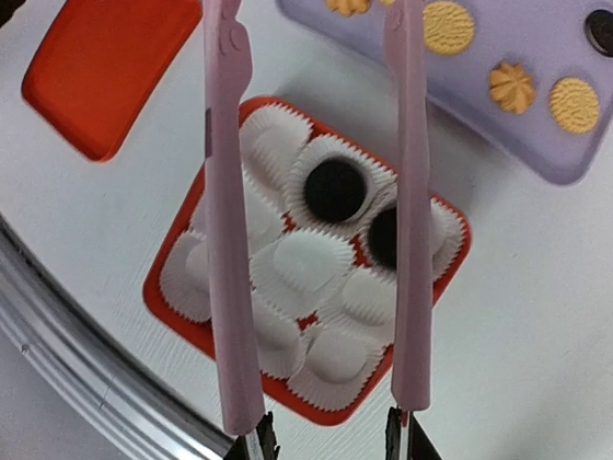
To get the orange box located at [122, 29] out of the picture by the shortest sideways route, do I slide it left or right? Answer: left
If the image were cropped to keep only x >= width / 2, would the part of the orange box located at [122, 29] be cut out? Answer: yes
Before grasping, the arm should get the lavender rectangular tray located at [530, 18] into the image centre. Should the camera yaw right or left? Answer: right
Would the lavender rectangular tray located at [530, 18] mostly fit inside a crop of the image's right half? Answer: yes
